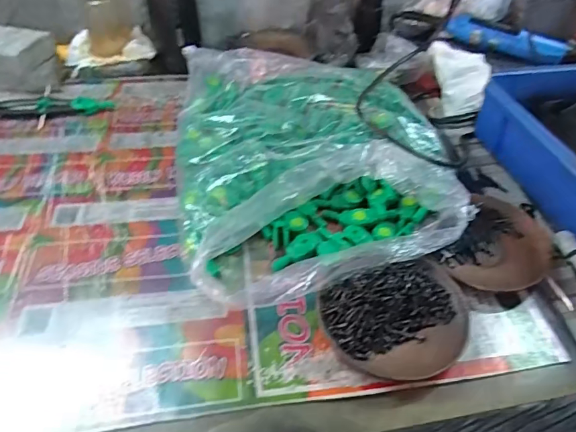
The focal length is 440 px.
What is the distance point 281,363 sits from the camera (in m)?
0.318

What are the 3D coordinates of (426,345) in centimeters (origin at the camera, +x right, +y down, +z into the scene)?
(10.4, 9.7, 32.1)

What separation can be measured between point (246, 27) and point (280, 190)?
39.7 cm

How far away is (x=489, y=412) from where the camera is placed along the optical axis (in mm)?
287

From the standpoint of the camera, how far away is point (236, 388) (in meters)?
0.303

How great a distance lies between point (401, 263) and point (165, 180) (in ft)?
0.833

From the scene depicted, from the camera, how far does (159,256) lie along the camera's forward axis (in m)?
0.388

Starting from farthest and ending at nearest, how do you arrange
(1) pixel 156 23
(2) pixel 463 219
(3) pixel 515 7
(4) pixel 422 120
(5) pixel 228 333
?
1. (3) pixel 515 7
2. (1) pixel 156 23
3. (4) pixel 422 120
4. (2) pixel 463 219
5. (5) pixel 228 333

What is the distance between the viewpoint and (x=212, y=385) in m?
0.305

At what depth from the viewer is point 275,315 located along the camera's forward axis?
13.63 inches

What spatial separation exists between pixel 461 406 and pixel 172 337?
21.3cm

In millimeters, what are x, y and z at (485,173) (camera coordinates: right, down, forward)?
(225, -48, 487)

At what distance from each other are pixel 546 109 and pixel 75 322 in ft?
1.769

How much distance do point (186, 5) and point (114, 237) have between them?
347 millimetres

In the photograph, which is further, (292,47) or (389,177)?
(292,47)

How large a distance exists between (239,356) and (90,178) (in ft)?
0.855

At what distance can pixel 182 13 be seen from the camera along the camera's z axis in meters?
0.576

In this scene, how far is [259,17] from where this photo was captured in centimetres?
66.9

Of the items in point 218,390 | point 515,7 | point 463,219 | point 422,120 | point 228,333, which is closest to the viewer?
point 218,390

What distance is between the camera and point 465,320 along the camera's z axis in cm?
33.0

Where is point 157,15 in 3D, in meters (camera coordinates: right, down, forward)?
(-0.170, -0.263, 0.580)

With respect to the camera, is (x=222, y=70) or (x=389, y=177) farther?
(x=222, y=70)

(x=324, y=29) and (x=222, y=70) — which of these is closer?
(x=222, y=70)
